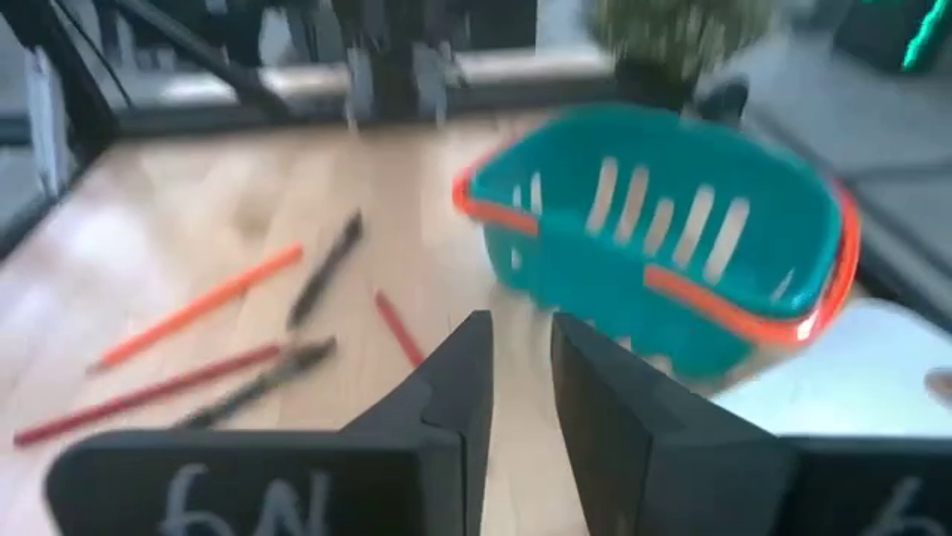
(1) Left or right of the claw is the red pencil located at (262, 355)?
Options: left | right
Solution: left
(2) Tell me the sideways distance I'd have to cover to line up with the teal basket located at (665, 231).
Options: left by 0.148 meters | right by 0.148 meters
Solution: right by 0.148 meters
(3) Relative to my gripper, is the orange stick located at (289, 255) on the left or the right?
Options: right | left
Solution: left
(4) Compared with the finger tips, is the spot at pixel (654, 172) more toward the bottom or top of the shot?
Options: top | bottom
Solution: top
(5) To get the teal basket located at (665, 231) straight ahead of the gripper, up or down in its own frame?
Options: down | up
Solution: down
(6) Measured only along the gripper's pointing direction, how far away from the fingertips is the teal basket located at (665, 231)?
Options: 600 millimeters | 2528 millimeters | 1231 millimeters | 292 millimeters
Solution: 292 millimeters
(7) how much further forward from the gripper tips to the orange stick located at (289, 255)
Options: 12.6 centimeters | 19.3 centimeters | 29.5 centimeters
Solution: 29.5 centimeters
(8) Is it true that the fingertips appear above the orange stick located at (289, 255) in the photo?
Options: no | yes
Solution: no
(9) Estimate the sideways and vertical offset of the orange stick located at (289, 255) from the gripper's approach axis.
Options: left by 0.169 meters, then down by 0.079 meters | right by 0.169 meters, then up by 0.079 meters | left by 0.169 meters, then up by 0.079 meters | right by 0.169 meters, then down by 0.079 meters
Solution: left by 0.169 meters, then down by 0.079 meters
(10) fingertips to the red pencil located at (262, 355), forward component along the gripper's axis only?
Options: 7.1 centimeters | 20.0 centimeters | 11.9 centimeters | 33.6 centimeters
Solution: 20.0 centimeters
